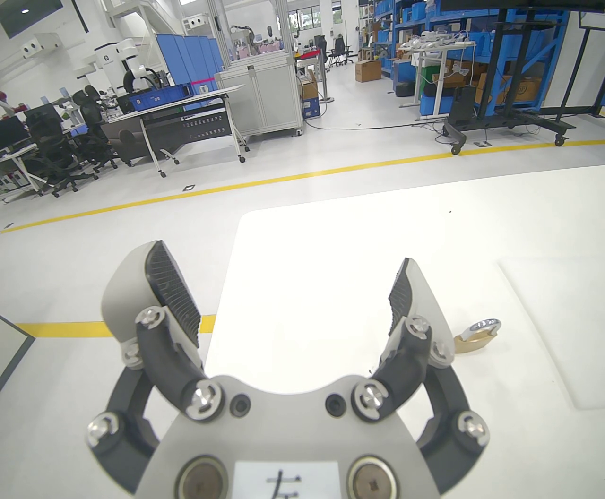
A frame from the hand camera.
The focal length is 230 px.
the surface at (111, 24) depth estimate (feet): 13.9
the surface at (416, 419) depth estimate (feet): 0.7
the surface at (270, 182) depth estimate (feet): 7.6
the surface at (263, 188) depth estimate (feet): 7.4
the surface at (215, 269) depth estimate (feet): 5.1
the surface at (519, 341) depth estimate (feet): 0.8
